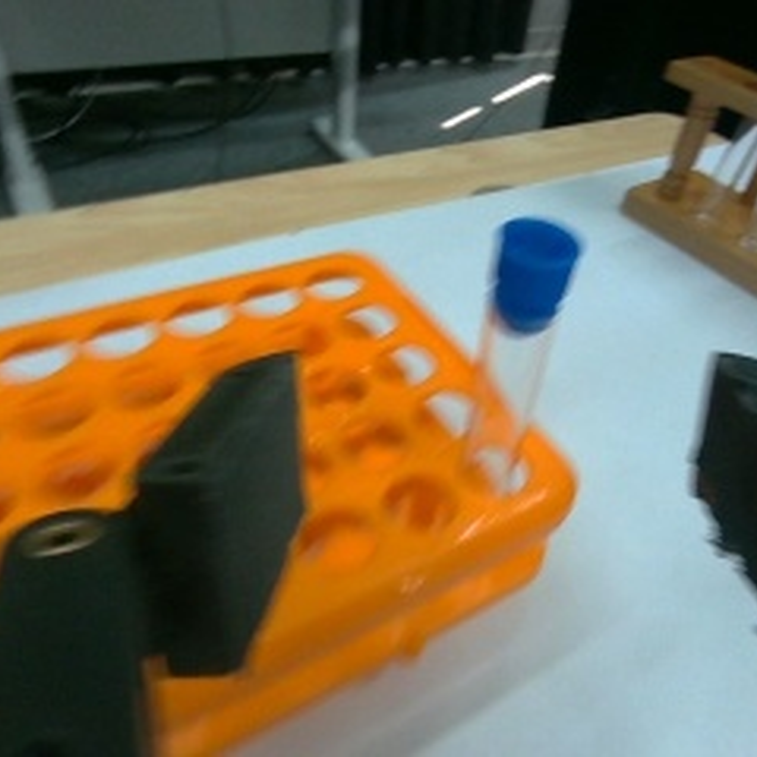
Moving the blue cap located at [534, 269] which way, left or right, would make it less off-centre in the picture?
Left
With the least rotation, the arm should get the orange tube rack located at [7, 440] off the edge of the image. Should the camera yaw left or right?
Right
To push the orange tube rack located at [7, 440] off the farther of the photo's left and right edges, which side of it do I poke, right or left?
Left
